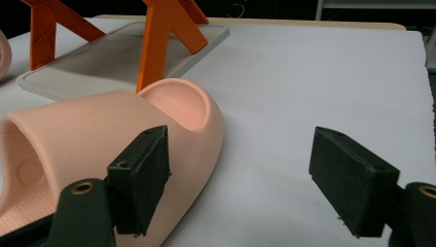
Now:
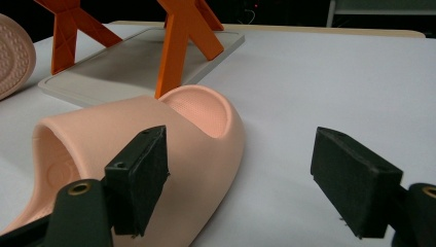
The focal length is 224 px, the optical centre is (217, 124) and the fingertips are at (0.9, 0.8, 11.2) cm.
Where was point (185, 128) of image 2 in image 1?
[161, 121]
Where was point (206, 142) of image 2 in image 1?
[183, 135]
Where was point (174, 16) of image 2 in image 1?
[153, 9]
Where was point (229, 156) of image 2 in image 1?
[208, 149]
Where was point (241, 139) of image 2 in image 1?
[220, 132]
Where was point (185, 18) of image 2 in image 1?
[166, 10]
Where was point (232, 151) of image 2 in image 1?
[211, 144]
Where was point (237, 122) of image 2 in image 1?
[215, 115]
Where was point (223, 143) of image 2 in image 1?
[201, 136]
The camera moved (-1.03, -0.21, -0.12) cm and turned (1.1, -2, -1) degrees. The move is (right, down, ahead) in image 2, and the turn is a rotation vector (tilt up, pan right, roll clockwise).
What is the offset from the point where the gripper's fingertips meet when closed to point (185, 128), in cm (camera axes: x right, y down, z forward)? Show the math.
Same point in image 1: (161, 121)
Lens distortion: small
Without the rotation = (161, 121) rotated by (-1.1, 2, 1) degrees = (169, 124)
Parallax in x = 169 - 185 = -16 px
Pixels from centre = 169 - 217 = -48 px
Depth = (focal length * move right - pixels from centre * move ahead) / parallax = (224 * (-1.03) - (-48) * (-0.12)) / (-16) = (-230.72 - 5.76) / (-16) = -236.48 / (-16) = 14.8 cm
Right of the camera = (x - centre x) * depth / focal length = (185 - 217) * 14.8 / 224 = -2.1 cm
Down from the camera = (y - centre y) * depth / focal length = (128 - 124) * 14.8 / 224 = 0.3 cm
Offset = (right, down, depth) - fingertips = (-2.1, 0.3, 14.8) - (0.9, 0.8, 11.2) = (-3.0, -0.5, 3.6) cm
Would the fingertips close on that exact spot? no
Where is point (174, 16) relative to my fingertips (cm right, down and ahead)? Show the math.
Same point in image 1: (153, 9)
Lens distortion: small
Without the rotation = (153, 9) rotated by (-1.1, 2, 1) degrees = (164, 14)
Parallax in x = 164 - 174 = -10 px
Pixels from centre = 164 - 217 = -53 px
Depth = (focal length * move right - pixels from centre * move ahead) / parallax = (224 * (-1.03) - (-53) * (-0.12)) / (-10) = (-230.72 - 6.36) / (-10) = -237.08 / (-10) = 23.7 cm
Right of the camera = (x - centre x) * depth / focal length = (174 - 217) * 23.7 / 224 = -4.5 cm
Down from the camera = (y - centre y) * depth / focal length = (16 - 124) * 23.7 / 224 = -11.4 cm
Offset = (right, down, depth) - fingertips = (-4.5, -11.4, 23.7) - (0.9, 0.8, 11.2) = (-5.4, -12.2, 12.5) cm
Would the fingertips close on that exact spot? no
